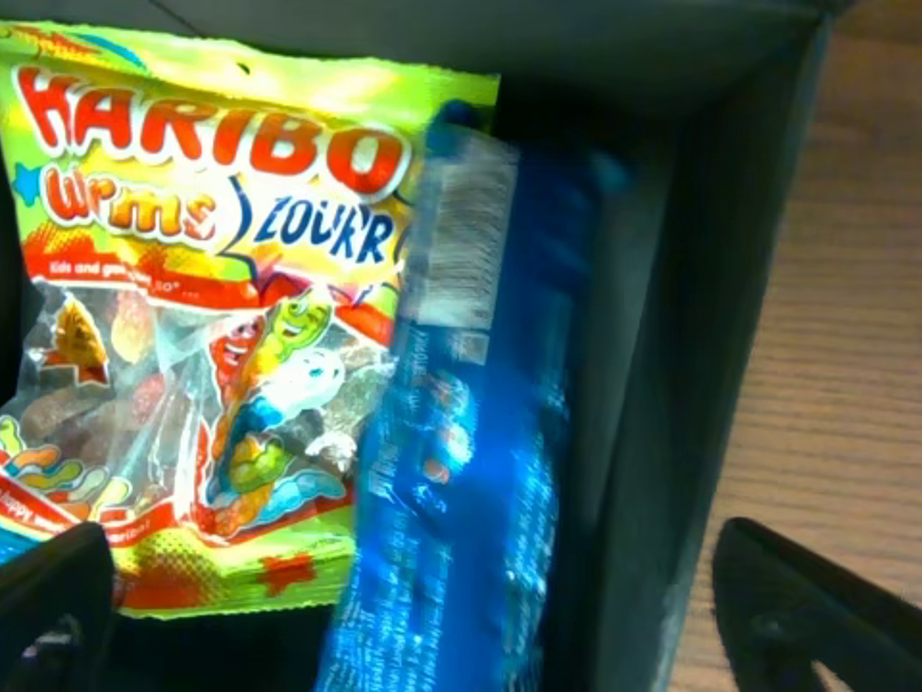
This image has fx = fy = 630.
I can touch the yellow candy bag at 210,156 with my fingertips by moving 48 mm left, 49 mm up and 87 mm forward.
